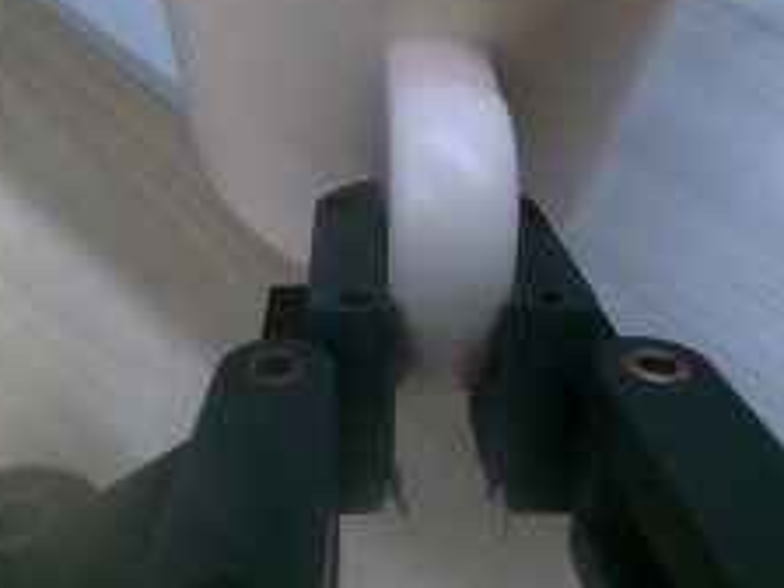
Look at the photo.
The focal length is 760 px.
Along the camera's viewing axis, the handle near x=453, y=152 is 2.9 inches out.
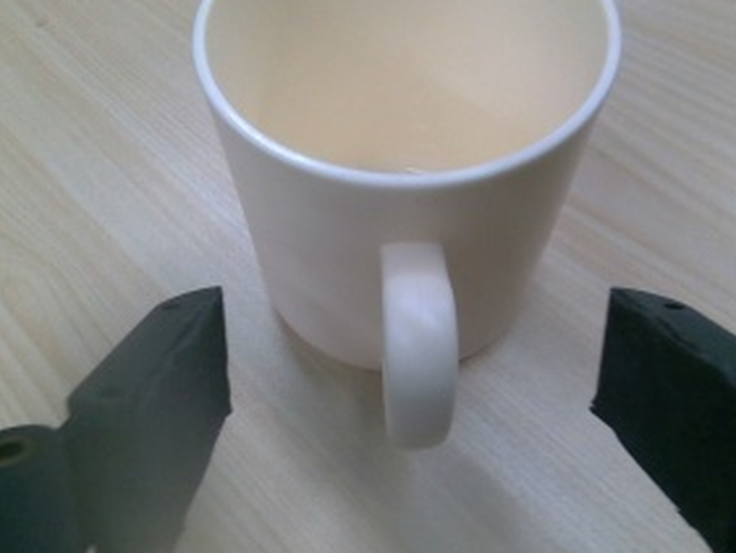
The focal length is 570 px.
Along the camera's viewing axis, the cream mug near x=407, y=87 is 6.9 inches out.
